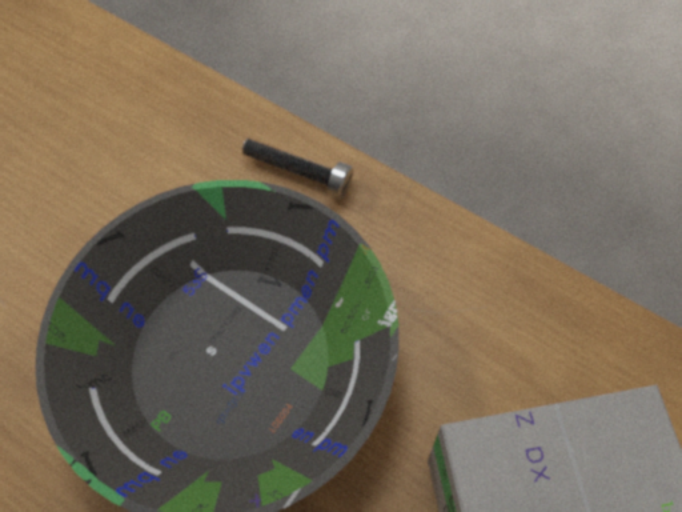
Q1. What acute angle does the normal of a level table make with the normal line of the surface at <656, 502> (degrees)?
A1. 0 deg.

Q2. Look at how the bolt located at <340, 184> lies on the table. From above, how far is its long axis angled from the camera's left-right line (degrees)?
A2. 24 deg.

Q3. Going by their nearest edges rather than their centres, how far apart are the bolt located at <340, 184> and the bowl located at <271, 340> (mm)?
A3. 31 millimetres.

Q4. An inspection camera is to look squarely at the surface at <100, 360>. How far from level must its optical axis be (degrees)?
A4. 40 deg.

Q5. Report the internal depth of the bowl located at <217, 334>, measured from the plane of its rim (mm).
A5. 27 millimetres.

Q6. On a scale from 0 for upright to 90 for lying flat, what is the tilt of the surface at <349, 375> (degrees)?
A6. 40 deg.

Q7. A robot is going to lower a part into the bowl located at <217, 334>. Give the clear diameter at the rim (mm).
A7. 119 millimetres.

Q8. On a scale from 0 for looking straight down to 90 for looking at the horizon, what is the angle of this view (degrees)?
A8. 26 deg.

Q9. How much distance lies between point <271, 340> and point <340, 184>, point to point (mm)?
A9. 71 millimetres.

